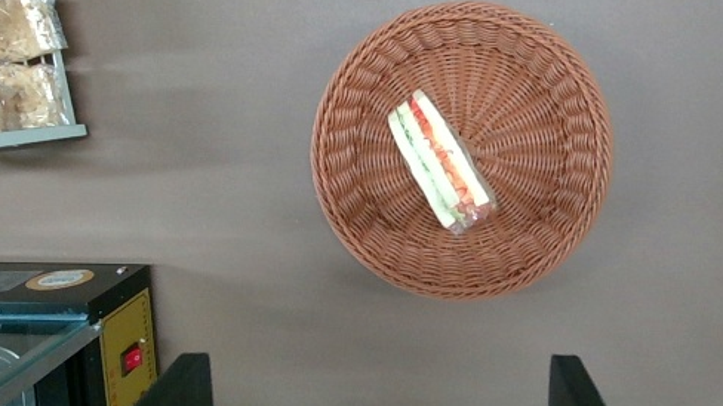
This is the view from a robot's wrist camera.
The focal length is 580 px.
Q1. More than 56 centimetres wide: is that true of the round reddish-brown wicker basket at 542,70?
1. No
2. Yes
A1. 1. No

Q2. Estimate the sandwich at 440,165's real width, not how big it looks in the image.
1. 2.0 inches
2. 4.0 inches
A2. 1. 2.0 inches

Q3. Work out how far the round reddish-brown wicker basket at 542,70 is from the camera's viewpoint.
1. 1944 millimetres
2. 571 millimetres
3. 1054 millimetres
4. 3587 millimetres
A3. 2. 571 millimetres

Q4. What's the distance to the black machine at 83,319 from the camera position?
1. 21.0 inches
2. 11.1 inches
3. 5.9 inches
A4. 1. 21.0 inches

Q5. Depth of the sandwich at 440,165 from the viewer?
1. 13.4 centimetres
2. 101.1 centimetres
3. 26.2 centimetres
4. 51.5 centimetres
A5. 4. 51.5 centimetres

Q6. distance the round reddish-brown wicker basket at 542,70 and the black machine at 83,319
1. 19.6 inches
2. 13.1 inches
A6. 1. 19.6 inches

